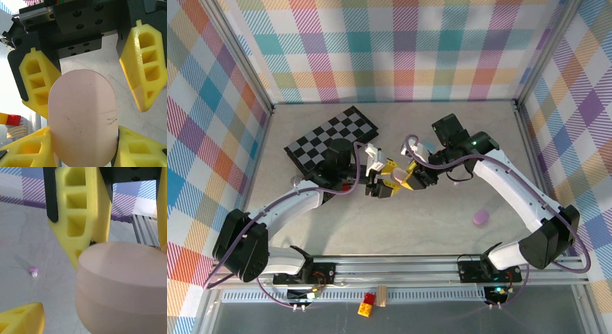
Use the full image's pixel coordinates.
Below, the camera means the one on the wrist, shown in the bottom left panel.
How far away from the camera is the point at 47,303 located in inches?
14.09

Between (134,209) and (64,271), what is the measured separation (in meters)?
0.43

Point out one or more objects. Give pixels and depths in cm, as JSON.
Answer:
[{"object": "case", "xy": [132, 294], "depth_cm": 4.8}]

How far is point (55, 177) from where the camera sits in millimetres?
86

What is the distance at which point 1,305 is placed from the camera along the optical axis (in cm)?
34.4

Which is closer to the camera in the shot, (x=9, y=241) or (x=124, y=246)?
(x=124, y=246)

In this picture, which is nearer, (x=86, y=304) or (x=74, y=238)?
(x=86, y=304)

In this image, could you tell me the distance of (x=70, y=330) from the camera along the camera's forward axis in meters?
0.32

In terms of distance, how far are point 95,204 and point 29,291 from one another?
0.33 m

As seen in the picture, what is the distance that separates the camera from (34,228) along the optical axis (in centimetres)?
54.5

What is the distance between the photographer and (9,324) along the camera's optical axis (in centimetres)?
7.0

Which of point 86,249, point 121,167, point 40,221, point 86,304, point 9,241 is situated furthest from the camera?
point 40,221

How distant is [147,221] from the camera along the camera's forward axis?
0.68 meters

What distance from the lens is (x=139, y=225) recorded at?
646 mm

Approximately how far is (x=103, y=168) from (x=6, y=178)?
677 millimetres

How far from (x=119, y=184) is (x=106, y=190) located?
591mm

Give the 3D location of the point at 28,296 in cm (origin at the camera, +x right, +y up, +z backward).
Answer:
(-10.8, -9.1, -36.5)

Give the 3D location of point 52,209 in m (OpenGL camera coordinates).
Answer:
(-0.016, 0.021, -0.089)
